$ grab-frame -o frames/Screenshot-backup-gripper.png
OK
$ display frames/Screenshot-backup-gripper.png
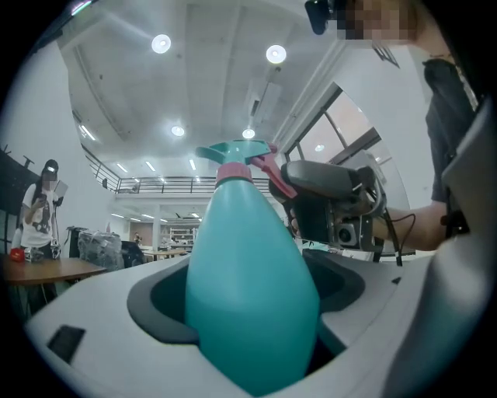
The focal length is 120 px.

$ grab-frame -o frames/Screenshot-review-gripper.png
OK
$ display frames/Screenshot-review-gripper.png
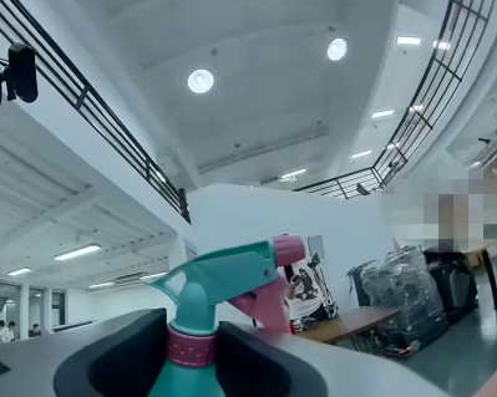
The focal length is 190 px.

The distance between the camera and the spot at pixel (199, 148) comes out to 542.5cm.
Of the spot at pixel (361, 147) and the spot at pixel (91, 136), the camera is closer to the spot at pixel (91, 136).
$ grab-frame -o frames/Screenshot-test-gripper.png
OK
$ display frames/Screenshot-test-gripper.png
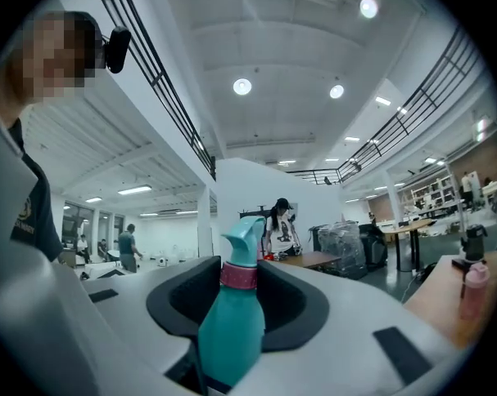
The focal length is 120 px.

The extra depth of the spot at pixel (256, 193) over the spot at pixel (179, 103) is 153.2cm.
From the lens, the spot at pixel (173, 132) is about 148.5cm away.
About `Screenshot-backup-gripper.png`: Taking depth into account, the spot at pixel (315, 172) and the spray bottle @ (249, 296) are 10.0cm apart.
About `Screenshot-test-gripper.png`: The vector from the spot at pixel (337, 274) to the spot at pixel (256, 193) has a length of 253.5cm.
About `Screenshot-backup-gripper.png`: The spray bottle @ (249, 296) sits 3.9cm from the camera.
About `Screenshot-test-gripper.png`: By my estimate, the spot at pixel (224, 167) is 357.1cm from the camera.
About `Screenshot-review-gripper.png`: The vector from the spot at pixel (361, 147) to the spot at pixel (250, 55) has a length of 504.4cm.
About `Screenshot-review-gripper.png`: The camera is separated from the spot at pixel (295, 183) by 790.3cm.
